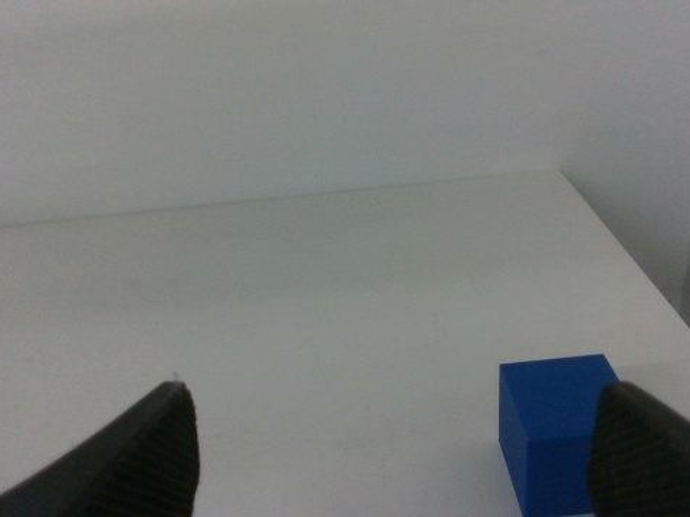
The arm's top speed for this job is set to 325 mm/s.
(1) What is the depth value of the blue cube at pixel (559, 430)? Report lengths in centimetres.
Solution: 26.4
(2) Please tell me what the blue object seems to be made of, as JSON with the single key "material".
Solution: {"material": "plastic"}
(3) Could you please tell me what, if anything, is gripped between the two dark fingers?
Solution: Nothing is gripped
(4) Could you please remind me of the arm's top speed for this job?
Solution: 325 mm/s
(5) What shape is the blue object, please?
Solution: A cube
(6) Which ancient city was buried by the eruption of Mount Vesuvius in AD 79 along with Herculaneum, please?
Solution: Pompeii
